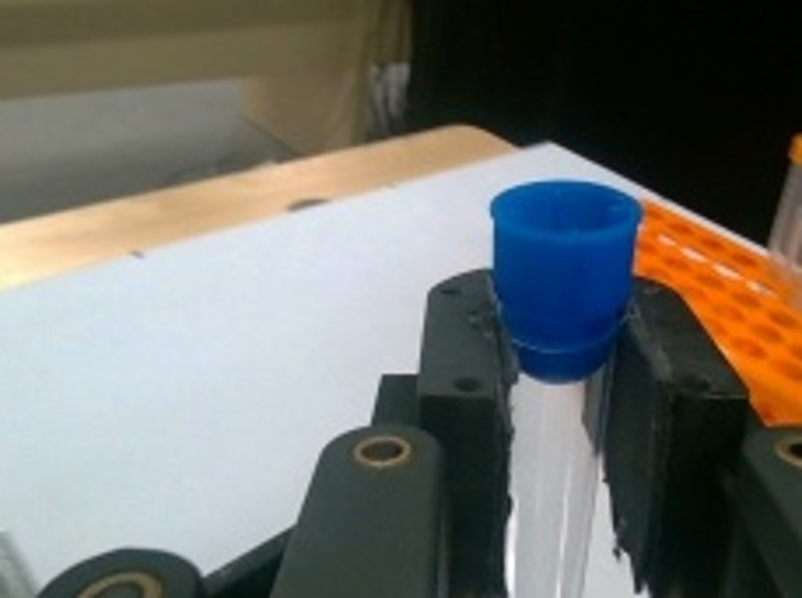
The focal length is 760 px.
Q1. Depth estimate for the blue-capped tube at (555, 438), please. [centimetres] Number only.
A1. 10.0

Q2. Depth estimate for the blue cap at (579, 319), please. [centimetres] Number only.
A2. 9.4

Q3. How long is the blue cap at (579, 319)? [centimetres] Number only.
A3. 2.7

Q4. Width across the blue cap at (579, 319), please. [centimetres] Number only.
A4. 1.7

